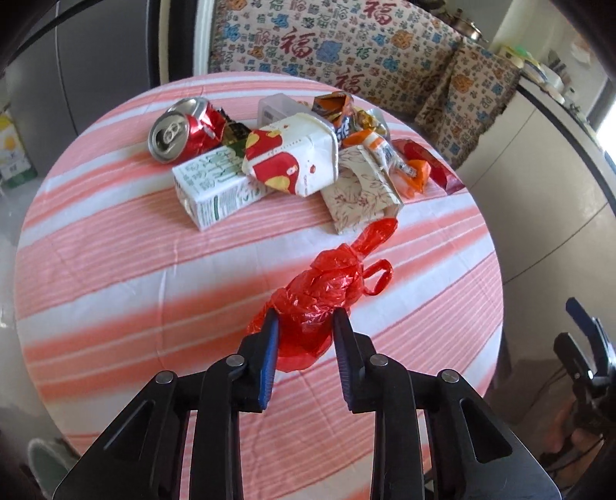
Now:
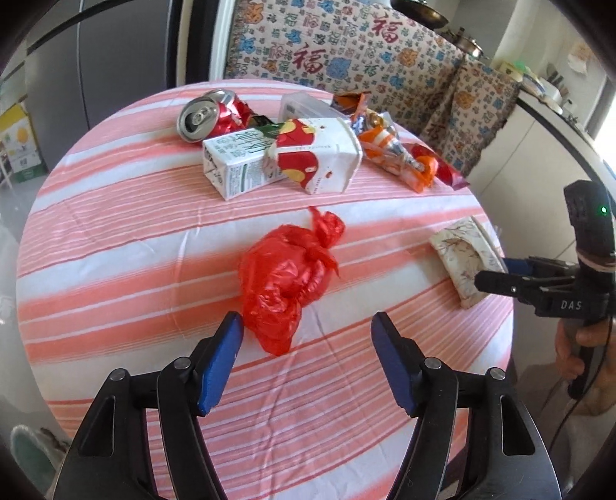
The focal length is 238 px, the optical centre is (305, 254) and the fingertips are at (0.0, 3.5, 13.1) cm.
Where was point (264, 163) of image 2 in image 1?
[237, 189]
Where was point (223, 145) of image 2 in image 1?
[192, 174]
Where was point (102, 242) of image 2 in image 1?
[87, 283]
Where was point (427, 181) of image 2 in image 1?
[419, 187]
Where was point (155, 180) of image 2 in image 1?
[132, 210]
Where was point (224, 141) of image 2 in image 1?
[193, 168]
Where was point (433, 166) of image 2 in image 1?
[426, 171]
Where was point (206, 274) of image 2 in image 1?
[188, 315]
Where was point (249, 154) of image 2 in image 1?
[218, 184]
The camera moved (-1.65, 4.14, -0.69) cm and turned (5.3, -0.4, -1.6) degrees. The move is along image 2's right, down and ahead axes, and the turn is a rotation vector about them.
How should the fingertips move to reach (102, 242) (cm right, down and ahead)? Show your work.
Same point in image 1: (87, 283)
Lens distortion: too large to triangulate
Depth: about 14.0 cm
Right of the camera: about -16.4 cm
Down from the camera: about -1.0 cm
From the fingertips = (right, down, depth) - fingertips = (-16.4, -1.0, 14.0) - (0.0, 3.5, 13.1) = (-16.4, -4.5, 0.9) cm
Between the fingers? no
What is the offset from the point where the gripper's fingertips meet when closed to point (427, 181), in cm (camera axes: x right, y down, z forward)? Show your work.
Same point in image 1: (419, 187)
Lens distortion: too large to triangulate
Depth: about 26.1 cm
Right of the camera: about 15.4 cm
Down from the camera: about -9.1 cm
From the fingertips = (right, down, depth) - fingertips = (15.4, -9.1, 26.1) - (0.0, 3.5, 13.1) = (15.4, -12.6, 13.0) cm
Between the fingers? no
